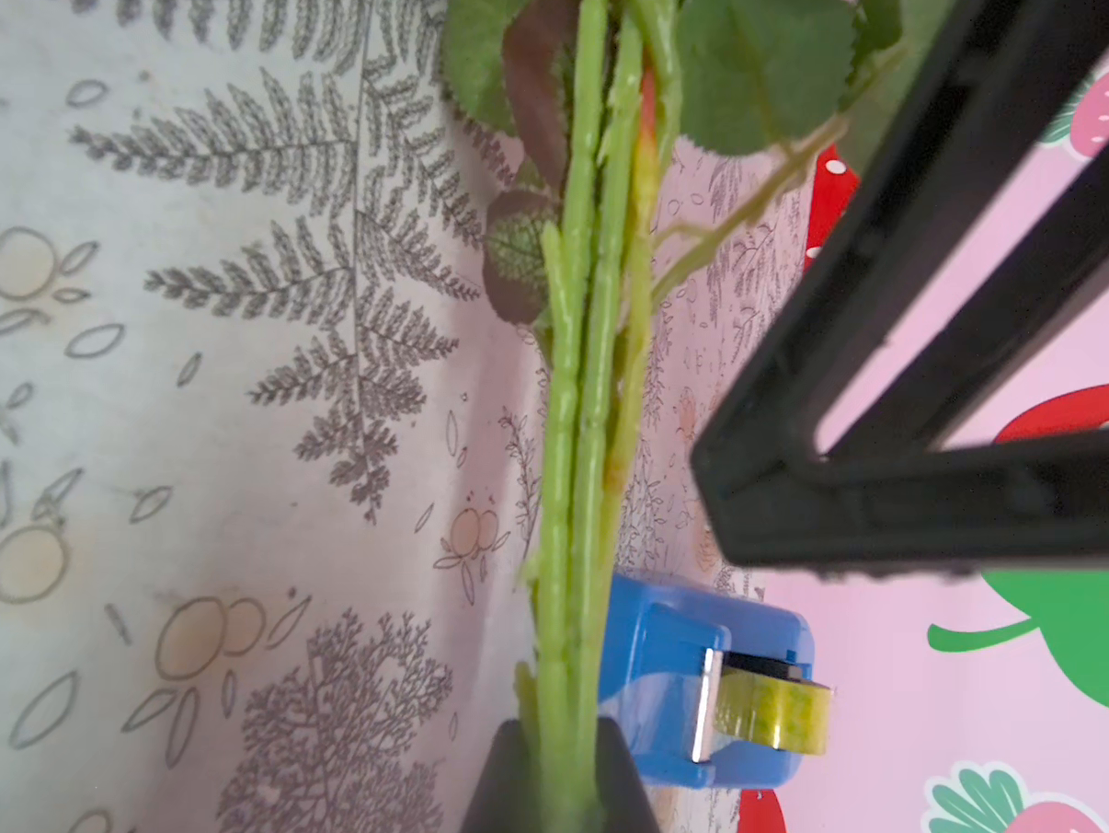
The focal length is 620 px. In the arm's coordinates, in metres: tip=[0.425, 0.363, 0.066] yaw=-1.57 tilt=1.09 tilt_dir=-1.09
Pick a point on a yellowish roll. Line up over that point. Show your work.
Yellowish roll: pixel (768, 711)
Where the gripper would land: (353, 684)
Offset right in the image: about 0.111 m
Offset up in the image: about -0.038 m
Image right, in the arm's axes = (cos(yaw), sin(yaw)) = (cos(-1.57), sin(-1.57)) = (0.001, -1.000)
Image up, in the arm's axes = (-sin(yaw), cos(yaw)) = (1.000, 0.001)
Move = offset right * image right + offset up * image up = 0.111 * (0.001, -1.000) + (-0.038) * (1.000, 0.001) = (-0.038, -0.111) m
Target = tip + move = (0.425, 0.363) + (-0.038, -0.111) = (0.387, 0.252) m
Length of the move = sqrt((-0.038)^2 + (-0.111)^2) = 0.117 m
Lined up before moving (within 0.02 m)? 0.117 >= 0.02, so no
